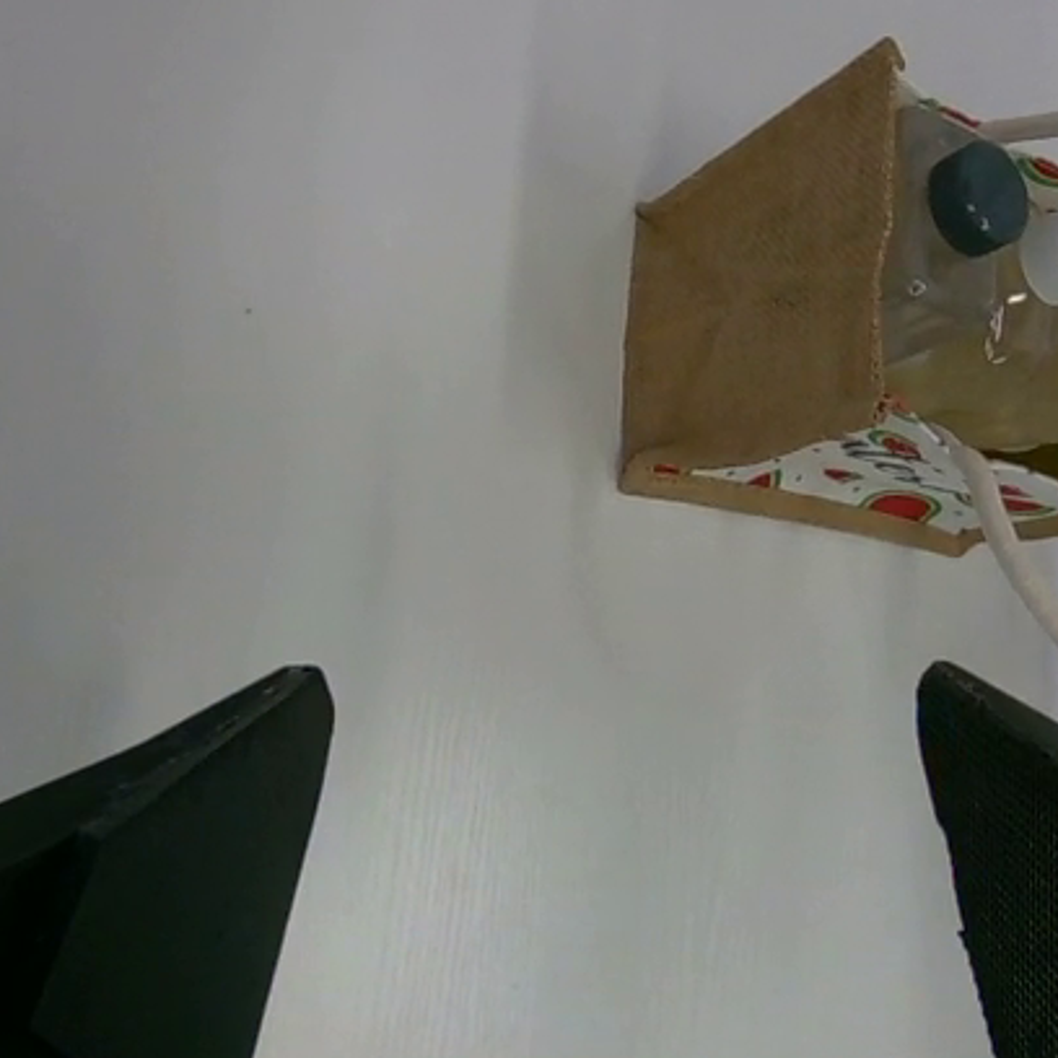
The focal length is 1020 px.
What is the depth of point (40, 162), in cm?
35.2
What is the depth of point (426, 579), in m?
0.41
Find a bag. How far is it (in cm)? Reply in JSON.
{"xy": [758, 413], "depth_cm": 38.1}
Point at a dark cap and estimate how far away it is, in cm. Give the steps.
Location: (976, 188)
Opposite edges: (955, 153), (1002, 248)
Span in the image = √((1002 − 955)² + (248 − 153)²) = 106 px
True span ≈ 3.4 cm
Depth = focal length × true span / span in the image = 1020 × 3.4 / 106 = 32.7 cm
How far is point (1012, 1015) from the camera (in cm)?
11.3
